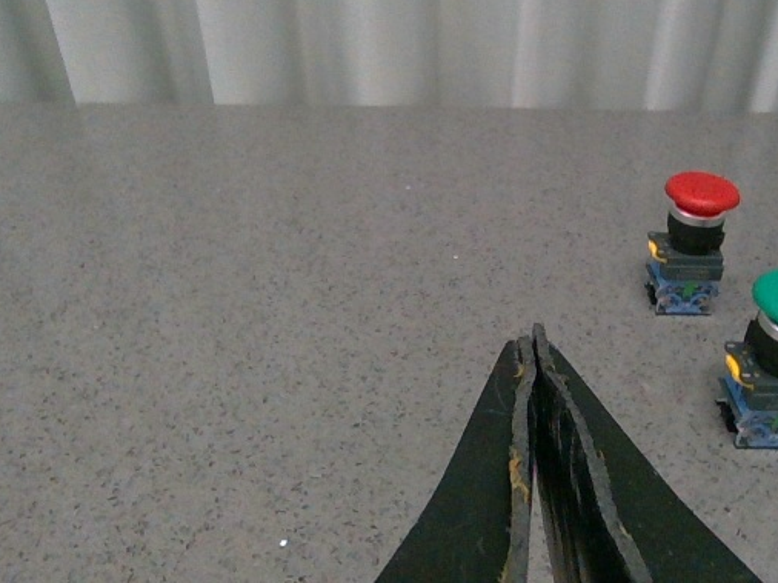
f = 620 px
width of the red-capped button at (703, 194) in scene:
3.6 cm
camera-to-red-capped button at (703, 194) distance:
31.7 cm
